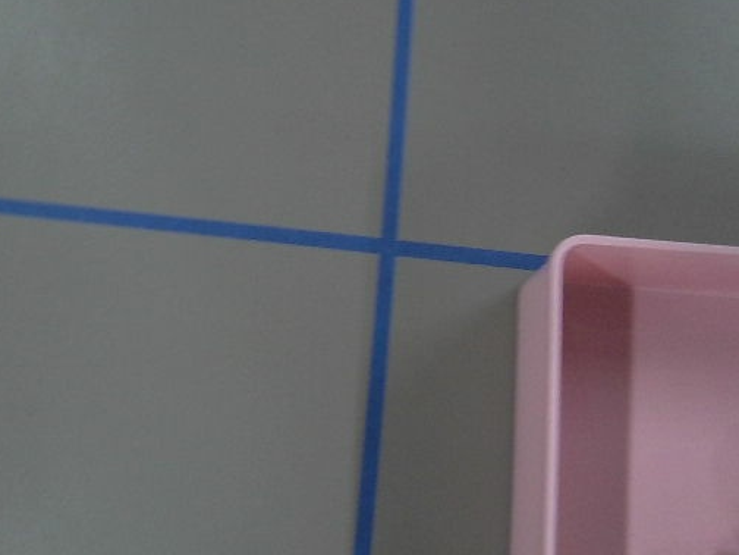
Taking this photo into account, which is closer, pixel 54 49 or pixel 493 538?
pixel 493 538

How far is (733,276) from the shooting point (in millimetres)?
368

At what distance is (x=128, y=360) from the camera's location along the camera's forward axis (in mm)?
406

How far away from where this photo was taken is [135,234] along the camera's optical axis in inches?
16.30

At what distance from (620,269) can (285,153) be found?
0.207 m

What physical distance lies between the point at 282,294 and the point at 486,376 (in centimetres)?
13.1

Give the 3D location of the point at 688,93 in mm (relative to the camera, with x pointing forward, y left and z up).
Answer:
(432, -199, 115)

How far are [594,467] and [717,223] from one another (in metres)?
0.166

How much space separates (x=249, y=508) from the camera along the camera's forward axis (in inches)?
15.69

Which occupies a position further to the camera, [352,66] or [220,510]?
[352,66]

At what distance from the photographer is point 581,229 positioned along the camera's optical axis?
0.421m

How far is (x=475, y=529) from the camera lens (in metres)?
0.400

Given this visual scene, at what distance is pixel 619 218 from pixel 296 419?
0.755ft

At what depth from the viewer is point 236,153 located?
42.1 cm

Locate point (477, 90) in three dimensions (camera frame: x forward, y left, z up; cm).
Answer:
(42.9, -6.7, 11.7)

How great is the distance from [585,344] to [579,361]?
0.011 metres

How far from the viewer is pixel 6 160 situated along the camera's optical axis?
41.7cm

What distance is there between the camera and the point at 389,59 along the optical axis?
430mm

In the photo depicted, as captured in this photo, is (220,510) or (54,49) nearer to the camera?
(220,510)

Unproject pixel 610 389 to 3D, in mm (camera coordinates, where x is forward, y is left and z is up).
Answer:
(406, -141, -66)

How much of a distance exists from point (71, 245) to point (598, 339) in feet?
1.061
